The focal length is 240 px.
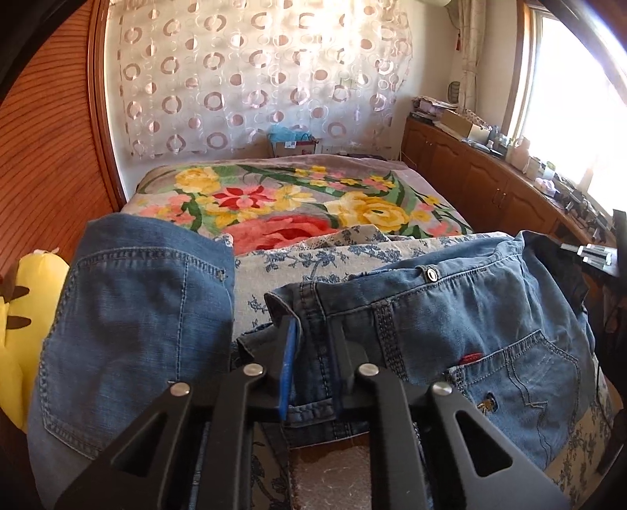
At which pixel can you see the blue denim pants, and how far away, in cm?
(451, 314), 13.7 cm

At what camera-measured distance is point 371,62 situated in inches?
52.30

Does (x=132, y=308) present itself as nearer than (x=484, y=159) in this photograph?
Yes

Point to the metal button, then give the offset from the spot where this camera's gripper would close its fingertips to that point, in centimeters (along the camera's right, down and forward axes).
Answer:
[431,274], offset (8.2, -2.6, 1.9)

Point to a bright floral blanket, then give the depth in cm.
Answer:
(282, 196), 88.7 cm

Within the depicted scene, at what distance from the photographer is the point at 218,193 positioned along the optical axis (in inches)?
34.15

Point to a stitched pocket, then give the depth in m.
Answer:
(137,314), 0.118 m

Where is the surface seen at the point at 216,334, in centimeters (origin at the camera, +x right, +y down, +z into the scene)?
(-5.9, 4.5, 13.4)

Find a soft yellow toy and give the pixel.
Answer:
(24, 326)

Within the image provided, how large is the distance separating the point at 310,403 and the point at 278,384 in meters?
0.055

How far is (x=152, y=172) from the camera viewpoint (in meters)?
0.958

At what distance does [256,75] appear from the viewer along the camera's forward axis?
4.236 ft

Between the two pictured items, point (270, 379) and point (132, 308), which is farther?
point (132, 308)

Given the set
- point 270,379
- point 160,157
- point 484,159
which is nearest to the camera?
point 270,379

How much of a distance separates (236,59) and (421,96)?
1.533 m

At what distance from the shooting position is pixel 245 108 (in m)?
1.444

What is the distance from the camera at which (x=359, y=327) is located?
0.404ft

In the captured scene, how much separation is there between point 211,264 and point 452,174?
1782 millimetres

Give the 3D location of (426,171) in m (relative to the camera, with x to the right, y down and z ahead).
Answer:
(0.931, -0.724, 1.700)

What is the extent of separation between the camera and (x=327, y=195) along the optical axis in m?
0.924

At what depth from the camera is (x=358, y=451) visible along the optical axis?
4.12 inches

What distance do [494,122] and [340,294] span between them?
2.095m
